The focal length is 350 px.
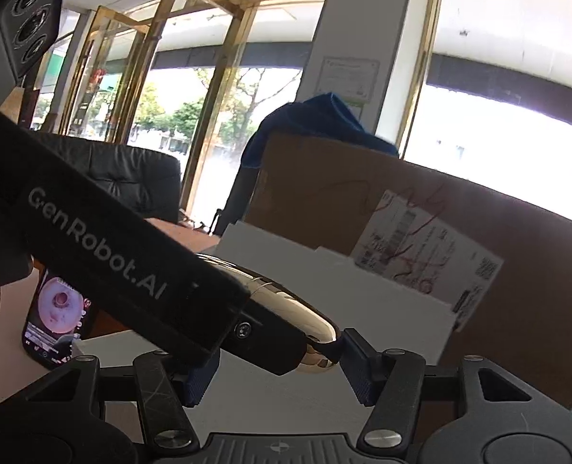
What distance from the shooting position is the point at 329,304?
264mm

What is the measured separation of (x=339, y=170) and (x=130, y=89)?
2692 millimetres

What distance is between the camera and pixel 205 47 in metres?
3.742

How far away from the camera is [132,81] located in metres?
2.447

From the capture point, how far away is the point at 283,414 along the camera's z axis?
245 millimetres

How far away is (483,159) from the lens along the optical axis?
3.086 meters

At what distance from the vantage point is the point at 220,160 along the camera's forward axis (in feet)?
10.533

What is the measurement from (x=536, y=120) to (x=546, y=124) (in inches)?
4.54

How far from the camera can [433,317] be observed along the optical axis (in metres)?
0.234

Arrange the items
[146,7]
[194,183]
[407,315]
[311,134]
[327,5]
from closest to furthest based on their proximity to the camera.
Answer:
[407,315], [311,134], [327,5], [194,183], [146,7]

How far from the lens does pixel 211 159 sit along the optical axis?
3188 mm

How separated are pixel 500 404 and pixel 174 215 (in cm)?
227.4

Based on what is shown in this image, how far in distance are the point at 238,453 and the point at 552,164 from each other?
380.4cm

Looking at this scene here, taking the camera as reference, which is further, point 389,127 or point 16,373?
point 389,127

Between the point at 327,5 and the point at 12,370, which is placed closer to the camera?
the point at 12,370

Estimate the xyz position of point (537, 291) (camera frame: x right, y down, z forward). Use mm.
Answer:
(216, 47, 247)

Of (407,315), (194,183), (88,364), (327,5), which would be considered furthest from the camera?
(194,183)

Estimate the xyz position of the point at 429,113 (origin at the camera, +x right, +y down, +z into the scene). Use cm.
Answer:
(147.9, -123.4, 331.7)

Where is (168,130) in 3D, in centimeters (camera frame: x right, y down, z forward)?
(-123.2, -108.5, 351.7)

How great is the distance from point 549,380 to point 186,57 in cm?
449.4

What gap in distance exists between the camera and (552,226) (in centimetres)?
24.4

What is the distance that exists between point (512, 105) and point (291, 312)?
377.9cm
